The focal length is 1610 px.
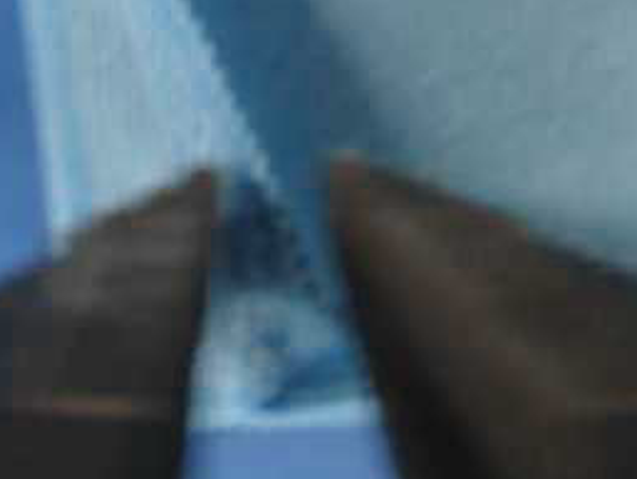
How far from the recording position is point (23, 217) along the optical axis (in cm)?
19.4

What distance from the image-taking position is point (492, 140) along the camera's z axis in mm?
194

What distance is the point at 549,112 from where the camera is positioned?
0.633 ft

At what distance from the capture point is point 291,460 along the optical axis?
0.638ft

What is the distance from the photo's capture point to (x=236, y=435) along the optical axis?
0.197m

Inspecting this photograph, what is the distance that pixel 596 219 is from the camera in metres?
0.193

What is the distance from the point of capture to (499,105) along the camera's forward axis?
0.634 ft

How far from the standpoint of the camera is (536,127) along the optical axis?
0.193 meters
